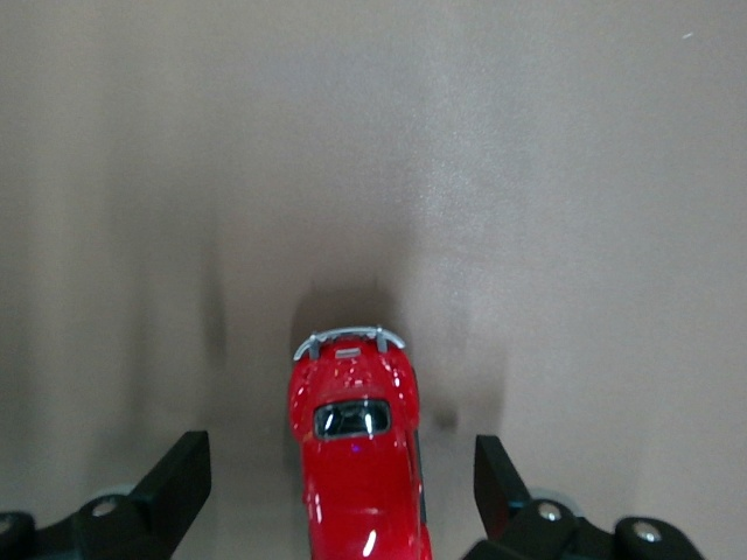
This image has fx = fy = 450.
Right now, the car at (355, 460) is 1 in from the gripper tips.
